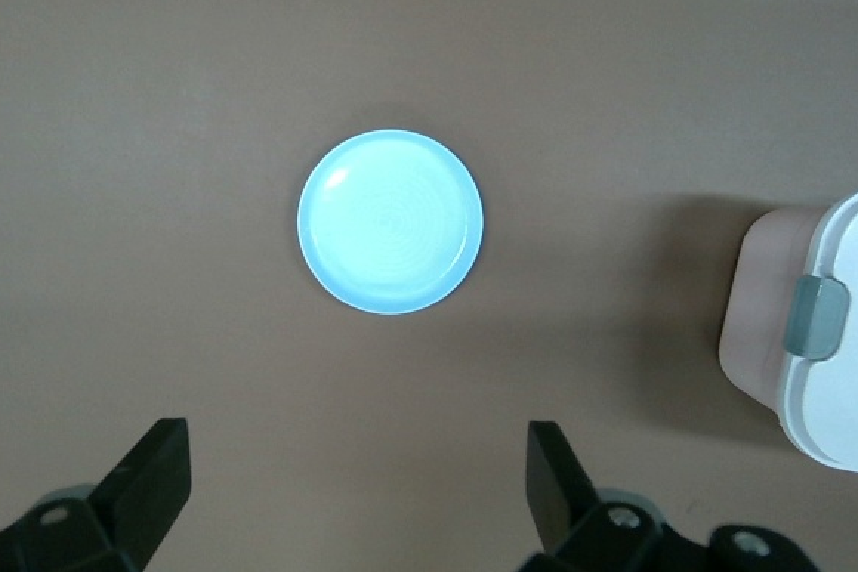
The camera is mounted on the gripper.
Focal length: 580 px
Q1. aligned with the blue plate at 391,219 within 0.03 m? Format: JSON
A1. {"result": false}

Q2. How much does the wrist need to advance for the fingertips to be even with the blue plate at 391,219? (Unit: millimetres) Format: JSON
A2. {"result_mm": 431}

